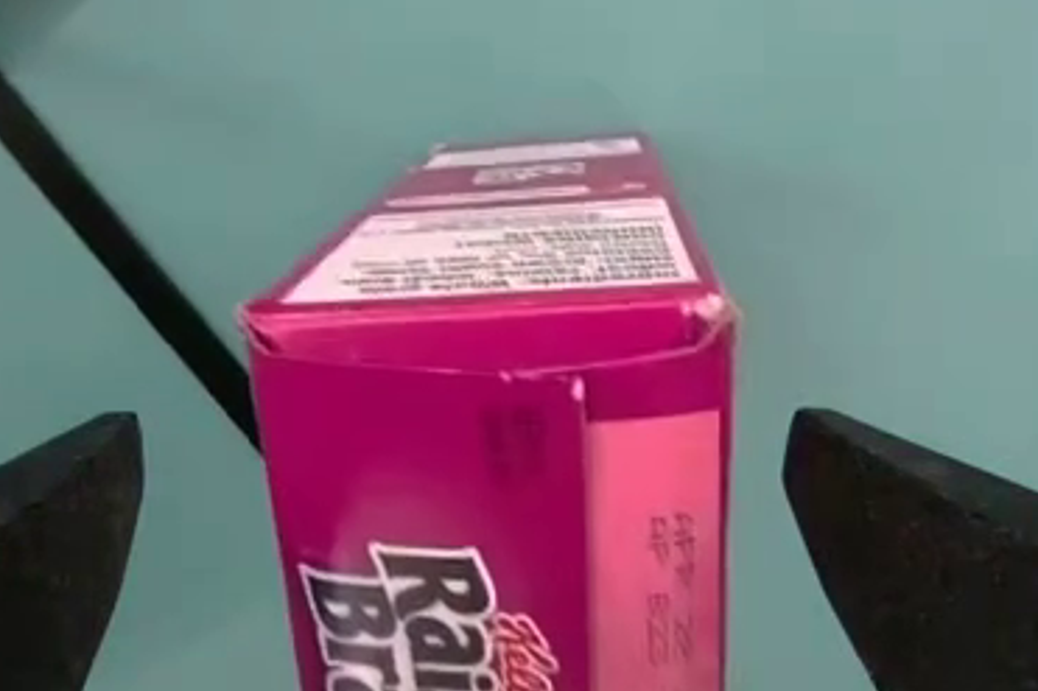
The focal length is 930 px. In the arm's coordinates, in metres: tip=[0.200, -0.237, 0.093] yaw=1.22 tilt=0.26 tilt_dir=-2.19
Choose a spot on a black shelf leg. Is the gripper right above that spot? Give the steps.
Black shelf leg: pixel (71, 200)
Going straight down, the gripper lands at: (590, 260)
Gap right in the image ≈ -0.126 m
Gap up in the image ≈ 0.008 m
Image right, in the arm's axes = (cos(yaw), sin(yaw)) = (cos(1.22), sin(1.22)) = (0.344, 0.939)
Image up, in the arm's axes = (-sin(yaw), cos(yaw)) = (-0.939, 0.344)
Move = gap right · image right + gap up · image up = -0.126 · (0.344, 0.939) + 0.008 · (-0.939, 0.344) = (-0.051, -0.116) m
Goal = tip + move = (0.200, -0.237) + (-0.051, -0.116) = (0.149, -0.353) m
Length of the move = √((-0.051)² + (-0.116)²) = 0.127 m
Lined up (within 0.02 m)? 0.127 ≥ 0.02, so no
